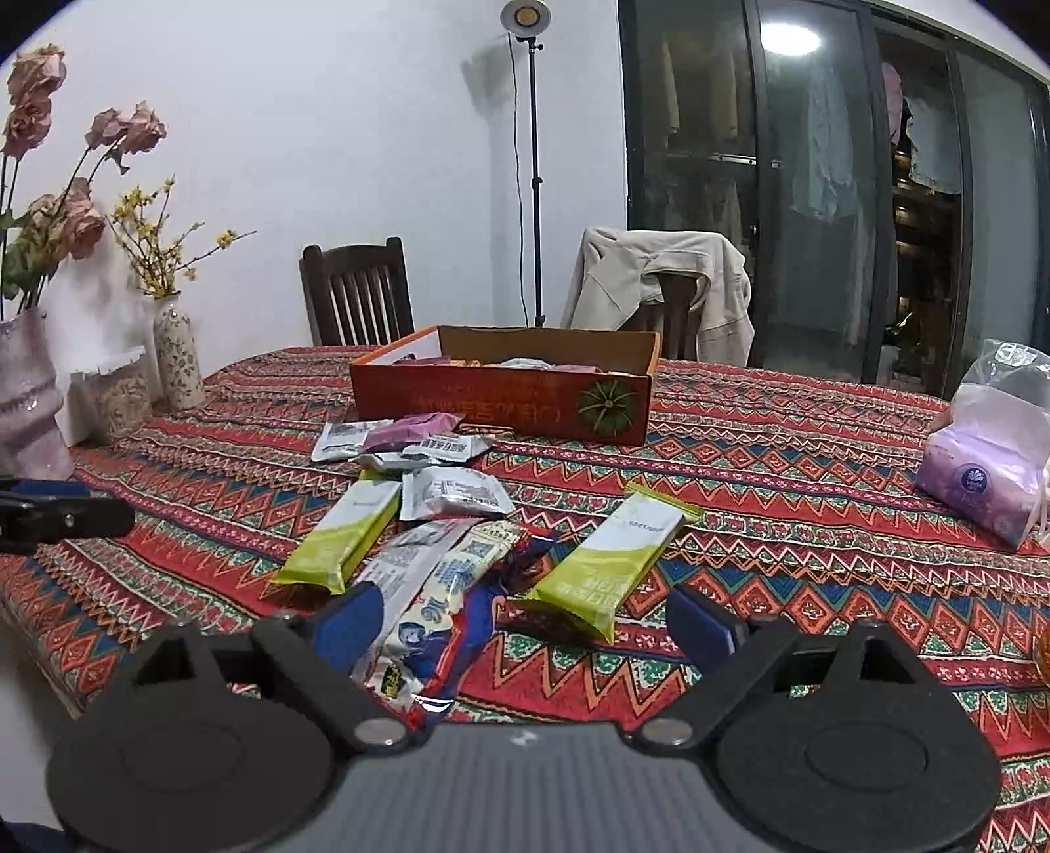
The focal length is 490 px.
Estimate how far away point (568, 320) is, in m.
1.43
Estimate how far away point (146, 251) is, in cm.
54.0
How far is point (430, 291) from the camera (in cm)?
157.2
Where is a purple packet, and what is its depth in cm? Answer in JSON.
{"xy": [410, 430], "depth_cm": 42.3}
